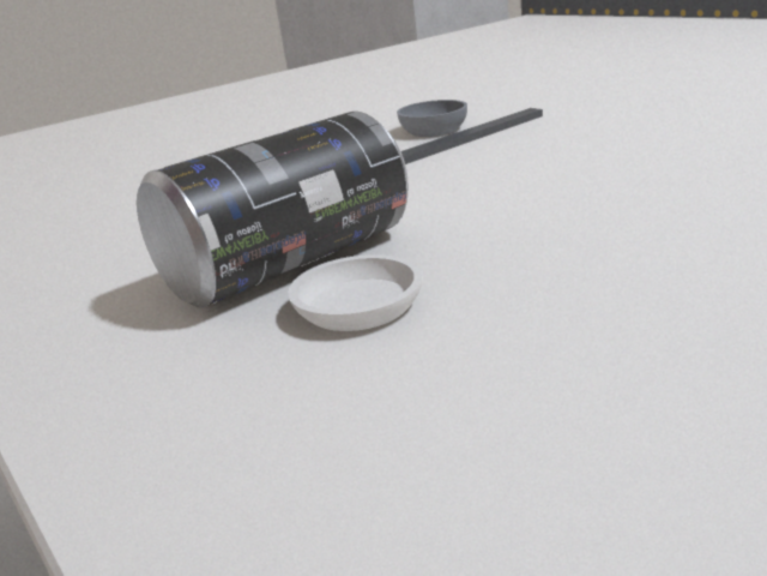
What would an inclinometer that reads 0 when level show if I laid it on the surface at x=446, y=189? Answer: 0°.
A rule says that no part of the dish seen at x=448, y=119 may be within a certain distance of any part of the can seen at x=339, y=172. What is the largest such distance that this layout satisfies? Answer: 16.3 centimetres.
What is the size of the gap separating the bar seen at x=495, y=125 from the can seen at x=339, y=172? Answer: 8.9 centimetres.
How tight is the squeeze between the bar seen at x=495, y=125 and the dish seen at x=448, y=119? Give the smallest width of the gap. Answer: 1.3 centimetres.
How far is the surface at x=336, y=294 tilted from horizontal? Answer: 0°.
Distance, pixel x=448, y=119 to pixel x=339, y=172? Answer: 23.9 centimetres.
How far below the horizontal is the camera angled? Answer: 25°.
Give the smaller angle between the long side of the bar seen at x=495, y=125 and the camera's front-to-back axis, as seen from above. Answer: 55°.
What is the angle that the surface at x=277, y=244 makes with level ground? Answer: 79°.
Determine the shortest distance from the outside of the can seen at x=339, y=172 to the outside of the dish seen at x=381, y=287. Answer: 1.1 centimetres.
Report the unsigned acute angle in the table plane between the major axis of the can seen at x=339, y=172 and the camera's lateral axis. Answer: 40°.
